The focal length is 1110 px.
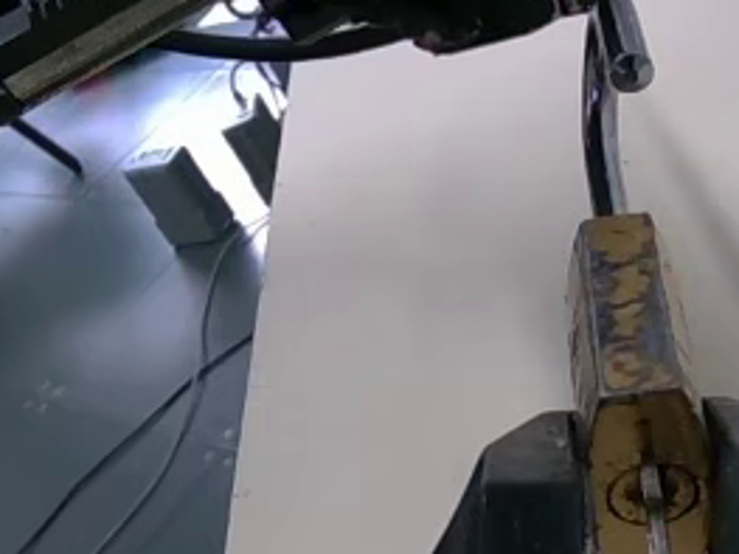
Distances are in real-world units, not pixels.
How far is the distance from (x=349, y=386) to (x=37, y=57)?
154 mm

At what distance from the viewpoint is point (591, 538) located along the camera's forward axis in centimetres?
7.3

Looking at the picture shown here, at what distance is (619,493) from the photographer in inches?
3.58

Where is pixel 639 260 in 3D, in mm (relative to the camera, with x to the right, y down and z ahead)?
(26, -2, 105)

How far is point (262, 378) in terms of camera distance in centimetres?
32.6

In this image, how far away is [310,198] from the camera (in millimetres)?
395

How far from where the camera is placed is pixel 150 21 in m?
0.17

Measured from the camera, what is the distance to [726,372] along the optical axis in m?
0.24

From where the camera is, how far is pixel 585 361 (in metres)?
0.10

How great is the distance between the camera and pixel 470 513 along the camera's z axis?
0.255 feet

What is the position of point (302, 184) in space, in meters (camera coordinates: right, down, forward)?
(-0.023, -0.033, 0.408)

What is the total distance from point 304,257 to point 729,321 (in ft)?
0.50

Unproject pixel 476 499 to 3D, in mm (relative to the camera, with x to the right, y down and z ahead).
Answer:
(8, 16, 79)

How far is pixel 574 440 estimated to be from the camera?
0.09 m
